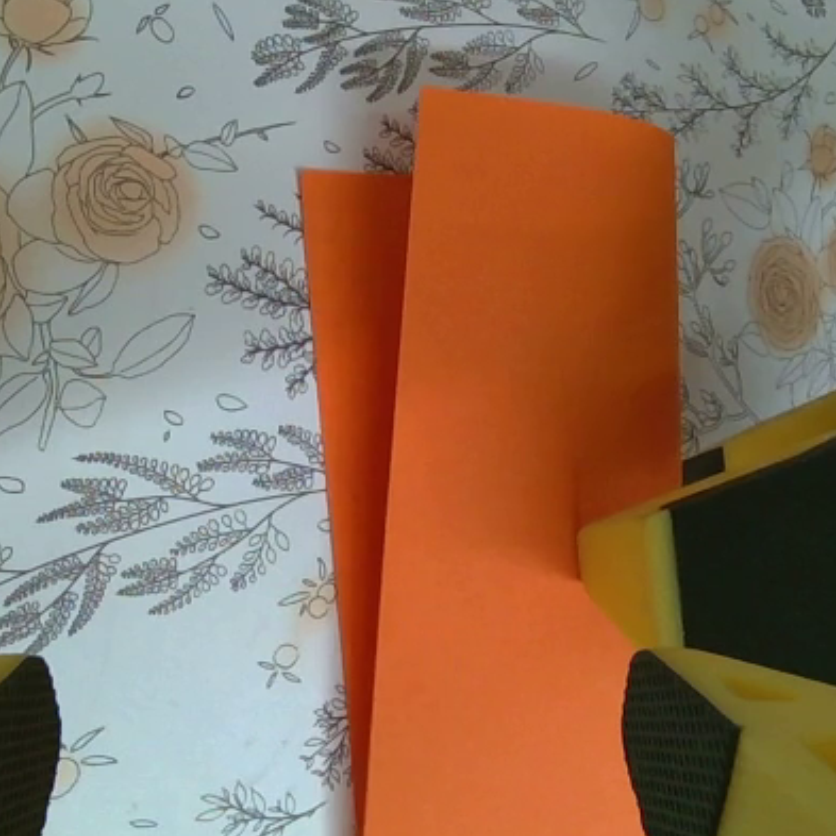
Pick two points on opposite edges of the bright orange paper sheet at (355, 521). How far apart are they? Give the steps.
Physical size ≈ 14.9 cm
Opposite edges: (355, 175), (355, 811)
Size in pixels = 811 − 175 = 636 px
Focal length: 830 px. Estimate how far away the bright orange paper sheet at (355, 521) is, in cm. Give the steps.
Distance = focal length × physical size ÷ size in pixels = 830 × 14.9 ÷ 636 = 19.4 cm
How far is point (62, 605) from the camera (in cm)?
16.2
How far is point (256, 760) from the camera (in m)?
0.18
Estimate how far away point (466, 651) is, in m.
0.19
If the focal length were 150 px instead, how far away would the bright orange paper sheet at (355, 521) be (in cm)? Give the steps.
Distance = focal length × physical size ÷ size in pixels = 150 × 14.9 ÷ 636 = 3.5 cm
